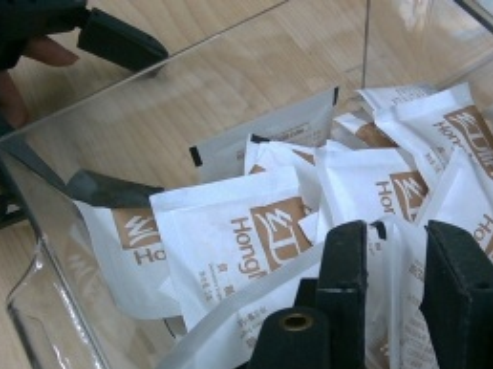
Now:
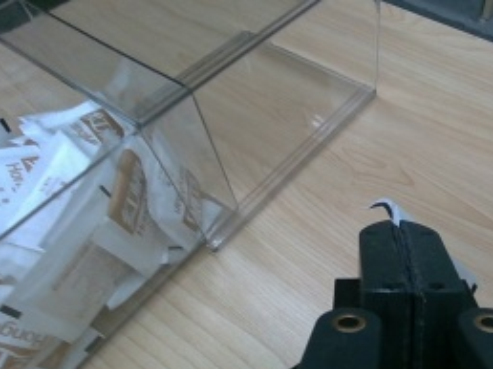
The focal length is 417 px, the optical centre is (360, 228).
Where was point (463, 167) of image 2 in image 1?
out of view
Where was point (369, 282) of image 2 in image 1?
on the gripper
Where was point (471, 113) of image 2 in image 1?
out of view
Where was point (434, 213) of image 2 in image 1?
out of view
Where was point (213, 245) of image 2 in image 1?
out of view
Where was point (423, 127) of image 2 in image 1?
out of view
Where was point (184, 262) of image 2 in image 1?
out of view
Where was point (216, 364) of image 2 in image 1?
out of view
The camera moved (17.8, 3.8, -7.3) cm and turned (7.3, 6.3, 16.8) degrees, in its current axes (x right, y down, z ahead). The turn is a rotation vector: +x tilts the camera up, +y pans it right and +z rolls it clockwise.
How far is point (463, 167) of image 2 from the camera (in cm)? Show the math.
Match in image 1: out of view, so can't triangulate
Depth by eye ≈ 30.2 cm
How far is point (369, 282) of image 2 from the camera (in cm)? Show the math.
Match in image 1: it moves with the camera, so can't triangulate
Depth by eye ≈ 8.4 cm
